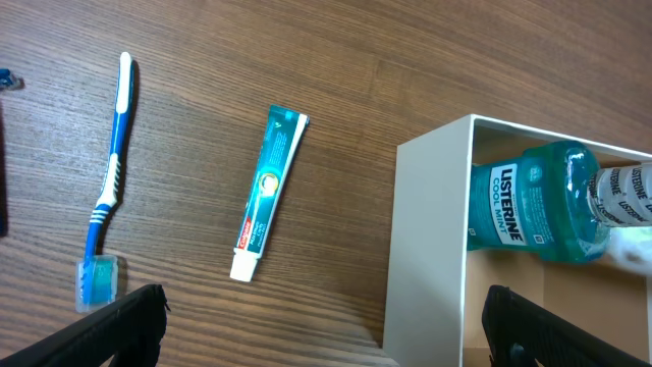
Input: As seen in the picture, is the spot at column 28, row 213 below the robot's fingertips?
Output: No.
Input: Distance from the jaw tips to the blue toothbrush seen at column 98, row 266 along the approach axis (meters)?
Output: About 0.105 meters.
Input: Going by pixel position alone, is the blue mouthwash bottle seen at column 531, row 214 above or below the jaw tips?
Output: Above.
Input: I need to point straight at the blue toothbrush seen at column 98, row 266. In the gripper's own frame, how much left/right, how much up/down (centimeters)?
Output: Left: 15.5 centimeters / down: 7.6 centimeters.
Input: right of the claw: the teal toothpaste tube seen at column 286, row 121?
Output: No.
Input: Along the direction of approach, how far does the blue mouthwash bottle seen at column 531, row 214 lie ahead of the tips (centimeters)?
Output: About 11.1 centimeters.
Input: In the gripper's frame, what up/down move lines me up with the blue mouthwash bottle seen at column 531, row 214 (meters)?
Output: Down: 0.038 meters.
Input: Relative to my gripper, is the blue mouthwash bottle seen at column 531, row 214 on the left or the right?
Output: Right.
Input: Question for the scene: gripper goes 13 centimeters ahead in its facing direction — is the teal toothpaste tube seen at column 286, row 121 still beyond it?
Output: Yes.
